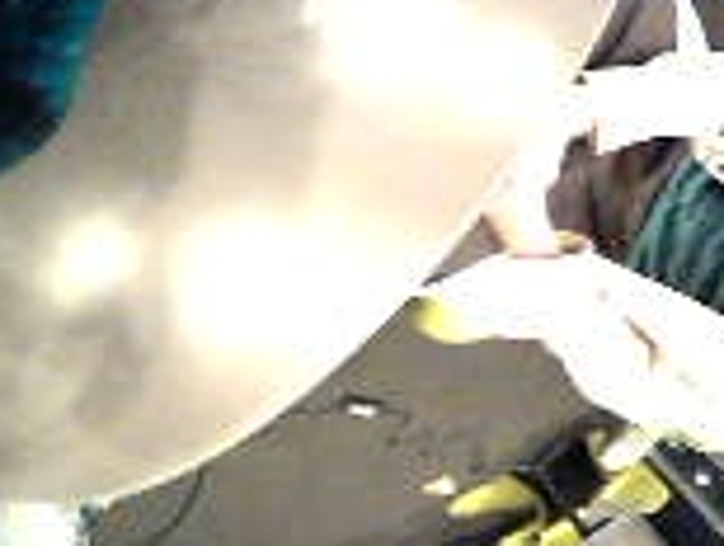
Out of the surface at (519, 463) and the surface at (477, 91), which one is the farther away?
=> The surface at (519, 463) lies farther out.
How far is the surface at (477, 91) from the surface at (519, 463)?
=> Around 267.3 cm.
how far behind the surface at (251, 40), depth-wise, is the surface at (359, 256)?
=> 4.8 cm farther.
Give me the range from the camera to the surface at (223, 200).
=> The surface at (223, 200) sits about 11.7 cm away.
need distance the surface at (495, 524) to the surface at (632, 407)
=> Roughly 334.1 cm in a straight line.
distance from the surface at (251, 40) to the surface at (223, 200)?
=> I'd say 5.2 cm.
which one is more distant the surface at (495, 524) or the surface at (632, 407)
=> My answer is the surface at (495, 524).
